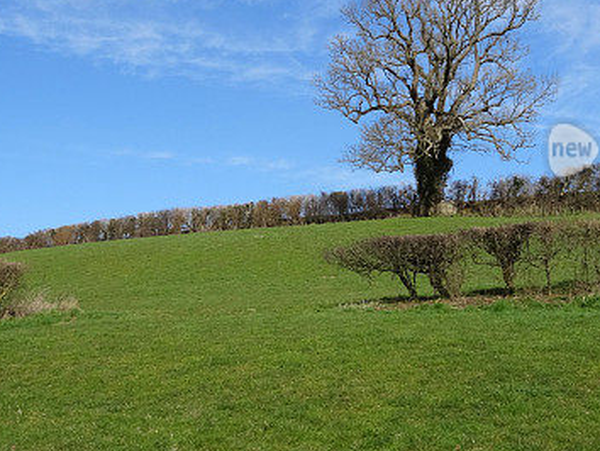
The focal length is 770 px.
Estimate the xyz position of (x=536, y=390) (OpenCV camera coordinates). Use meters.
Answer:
(3.44, 2.39, 11.93)

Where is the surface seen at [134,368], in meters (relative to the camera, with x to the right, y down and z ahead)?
(-3.27, 2.78, 15.24)

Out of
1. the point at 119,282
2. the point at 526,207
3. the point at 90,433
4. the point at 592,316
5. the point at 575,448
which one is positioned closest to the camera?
the point at 575,448

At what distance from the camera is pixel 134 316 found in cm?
2236

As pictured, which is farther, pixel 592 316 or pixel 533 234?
pixel 533 234

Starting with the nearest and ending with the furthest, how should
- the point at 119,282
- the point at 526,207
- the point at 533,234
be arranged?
1. the point at 533,234
2. the point at 119,282
3. the point at 526,207

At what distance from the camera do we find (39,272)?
3830 centimetres

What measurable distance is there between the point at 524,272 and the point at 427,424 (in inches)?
439

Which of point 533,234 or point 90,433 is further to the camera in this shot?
point 533,234

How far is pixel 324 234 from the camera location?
4015 cm

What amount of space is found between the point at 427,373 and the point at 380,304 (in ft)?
26.8

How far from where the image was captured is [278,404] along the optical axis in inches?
491

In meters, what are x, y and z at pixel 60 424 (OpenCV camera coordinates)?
(-3.95, 3.24, 12.73)

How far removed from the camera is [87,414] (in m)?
13.1

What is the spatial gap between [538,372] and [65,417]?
25.3ft

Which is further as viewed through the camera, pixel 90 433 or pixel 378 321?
pixel 378 321

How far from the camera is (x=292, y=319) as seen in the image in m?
19.1

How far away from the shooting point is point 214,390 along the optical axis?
13.5m

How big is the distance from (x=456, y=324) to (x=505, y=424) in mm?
5734

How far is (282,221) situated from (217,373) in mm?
37051

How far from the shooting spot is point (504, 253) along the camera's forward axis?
20487 millimetres

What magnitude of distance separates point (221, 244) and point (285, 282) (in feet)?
39.5

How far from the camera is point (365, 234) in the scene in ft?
126
